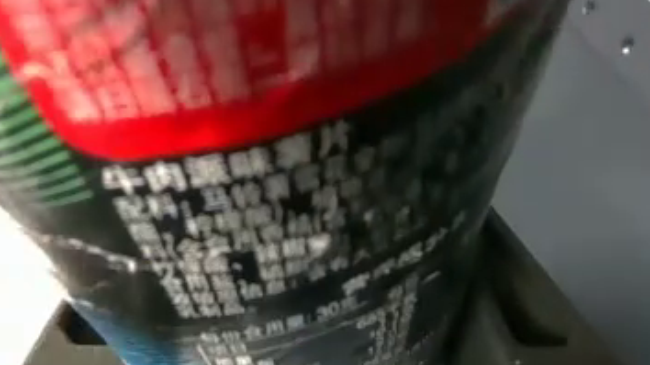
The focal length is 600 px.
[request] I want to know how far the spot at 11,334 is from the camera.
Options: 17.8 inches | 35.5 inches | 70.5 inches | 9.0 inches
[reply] 9.0 inches
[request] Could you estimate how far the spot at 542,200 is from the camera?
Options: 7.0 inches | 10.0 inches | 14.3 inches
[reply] 10.0 inches
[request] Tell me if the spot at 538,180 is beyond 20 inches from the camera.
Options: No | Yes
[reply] No
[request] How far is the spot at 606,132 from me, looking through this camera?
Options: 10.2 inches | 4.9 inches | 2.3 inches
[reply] 10.2 inches
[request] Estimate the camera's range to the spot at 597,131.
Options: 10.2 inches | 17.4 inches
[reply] 10.2 inches
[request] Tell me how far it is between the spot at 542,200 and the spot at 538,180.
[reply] 0.4 inches
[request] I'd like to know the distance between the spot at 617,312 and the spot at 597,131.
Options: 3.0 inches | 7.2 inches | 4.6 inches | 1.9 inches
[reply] 3.0 inches
